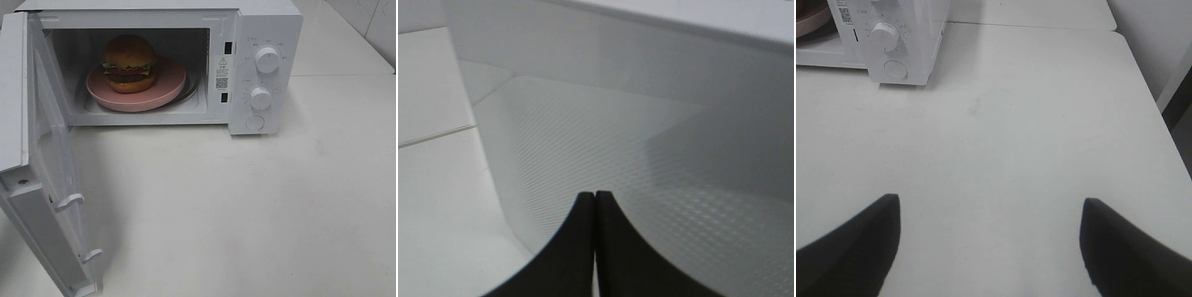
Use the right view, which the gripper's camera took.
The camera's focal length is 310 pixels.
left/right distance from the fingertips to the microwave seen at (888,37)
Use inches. Left by 5.5 inches
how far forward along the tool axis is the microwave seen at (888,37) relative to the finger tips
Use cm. Roughly 36.2 centimetres
